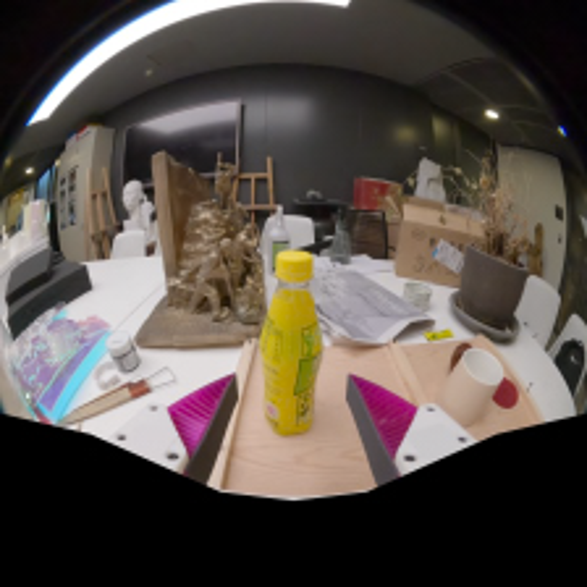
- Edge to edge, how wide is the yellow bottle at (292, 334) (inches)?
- about 2.2 in
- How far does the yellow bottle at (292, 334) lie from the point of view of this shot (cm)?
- about 19.1 cm
